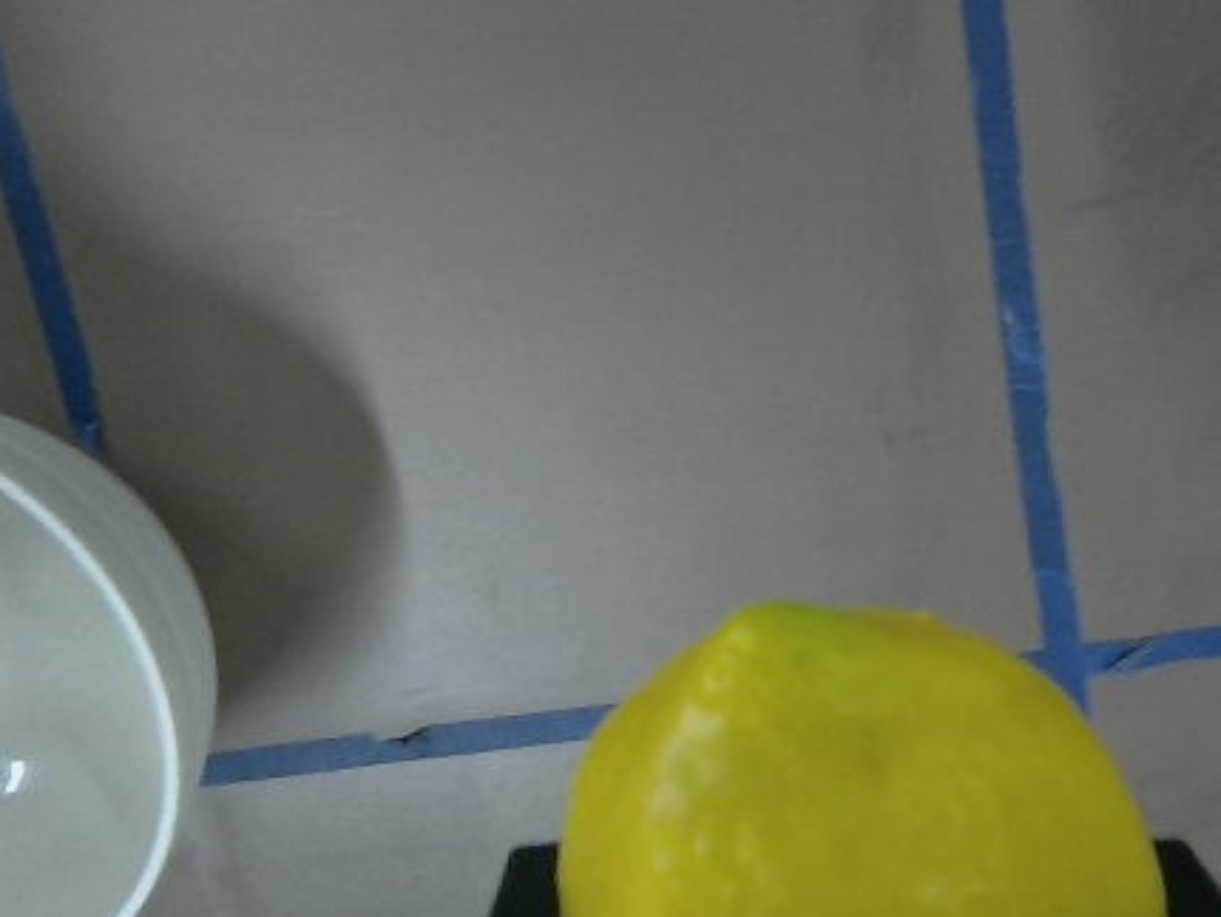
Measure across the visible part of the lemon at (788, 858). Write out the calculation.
Real size ≈ 6.6 cm
Endpoints: (560, 858), (1154, 858)
Apparent size = 1154 - 560 = 594 px
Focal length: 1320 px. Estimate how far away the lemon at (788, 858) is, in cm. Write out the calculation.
Depth = focal length * real size / apparent size = 1320 * 6.6 / 594 = 14.7 cm
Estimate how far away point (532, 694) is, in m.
0.361
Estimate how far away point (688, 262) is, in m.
0.327
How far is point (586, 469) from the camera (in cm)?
34.3
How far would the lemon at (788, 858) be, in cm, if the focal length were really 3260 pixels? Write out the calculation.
Depth = focal length * real size / apparent size = 3260 * 6.6 / 594 = 36.2 cm
